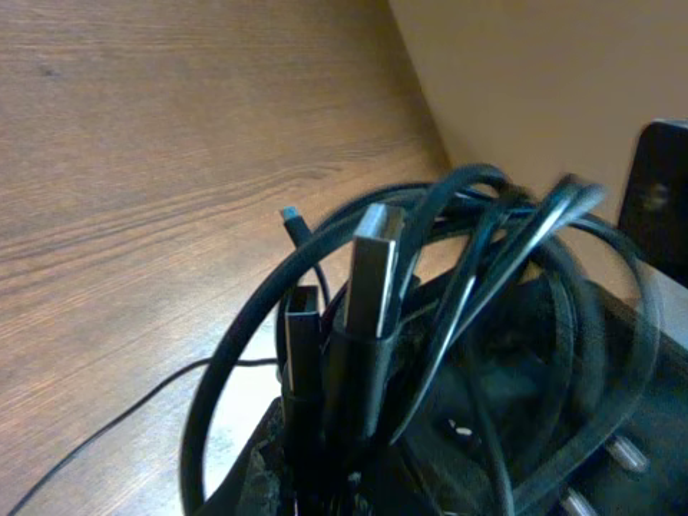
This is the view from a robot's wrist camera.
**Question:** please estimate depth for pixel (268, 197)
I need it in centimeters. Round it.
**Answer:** Roughly 53cm.

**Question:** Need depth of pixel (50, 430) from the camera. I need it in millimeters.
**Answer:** It's roughly 318mm from the lens.

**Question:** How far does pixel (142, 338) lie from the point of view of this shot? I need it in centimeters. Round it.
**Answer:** 38cm or so.

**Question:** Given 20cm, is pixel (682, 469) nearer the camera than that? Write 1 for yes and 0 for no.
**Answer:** 1

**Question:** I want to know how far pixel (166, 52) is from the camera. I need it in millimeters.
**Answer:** Maybe 466mm.

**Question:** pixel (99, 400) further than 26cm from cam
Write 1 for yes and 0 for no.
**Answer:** 1

